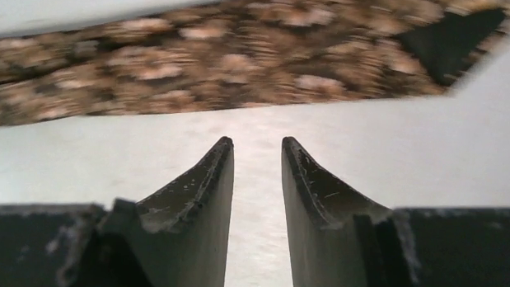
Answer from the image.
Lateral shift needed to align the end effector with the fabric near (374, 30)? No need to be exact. The left-right offset of the fabric near (374, 30) with respect to the end effector is 7 cm right.
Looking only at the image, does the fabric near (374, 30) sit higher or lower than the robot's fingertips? In the image, the fabric near (374, 30) appears higher than the robot's fingertips.
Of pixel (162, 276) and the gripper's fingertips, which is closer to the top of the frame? The gripper's fingertips are closer to the top edge than pixel (162, 276).
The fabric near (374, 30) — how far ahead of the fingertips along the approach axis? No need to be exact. Projected onto the approach axis, the distance from the fingertips to the fabric near (374, 30) comes to 7 cm.
